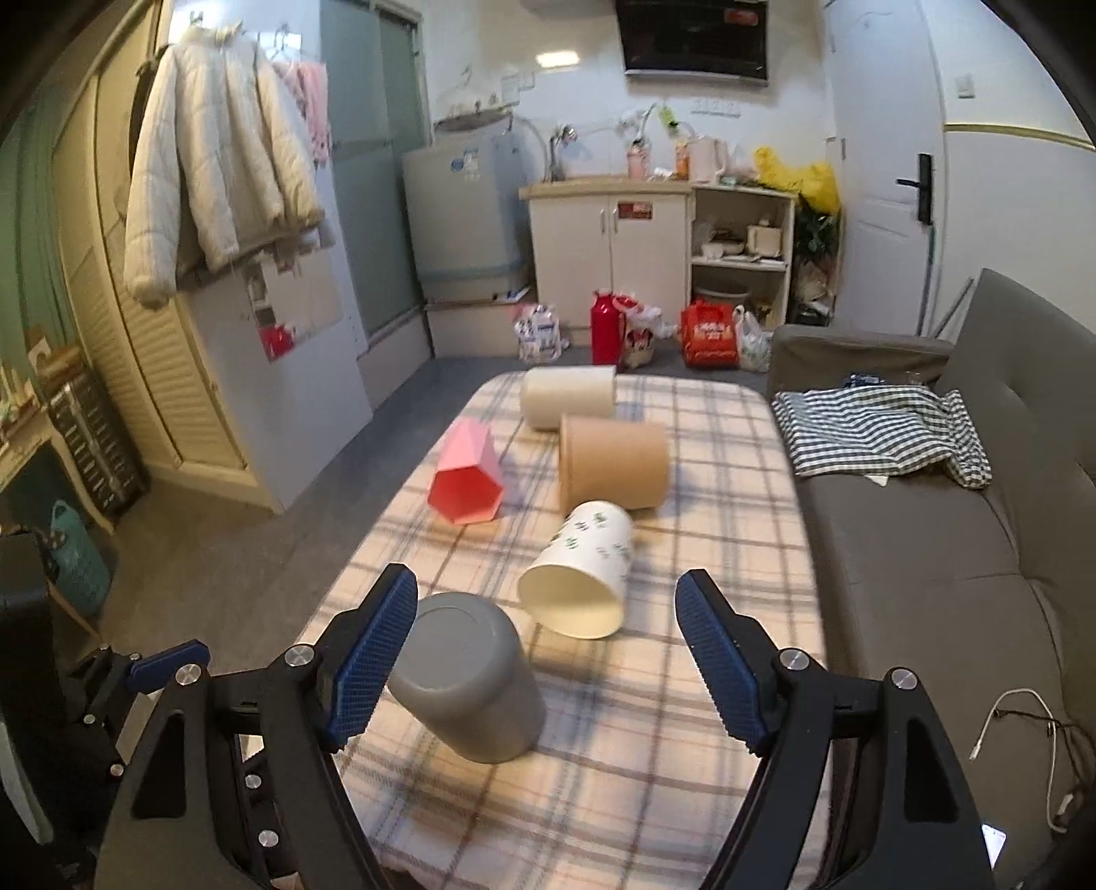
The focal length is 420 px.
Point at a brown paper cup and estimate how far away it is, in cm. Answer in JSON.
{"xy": [618, 461], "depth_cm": 33.2}
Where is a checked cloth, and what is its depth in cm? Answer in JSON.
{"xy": [881, 430], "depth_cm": 68.8}
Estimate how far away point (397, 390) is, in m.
1.86
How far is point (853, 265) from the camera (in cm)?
143.6
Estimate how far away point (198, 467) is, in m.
1.30
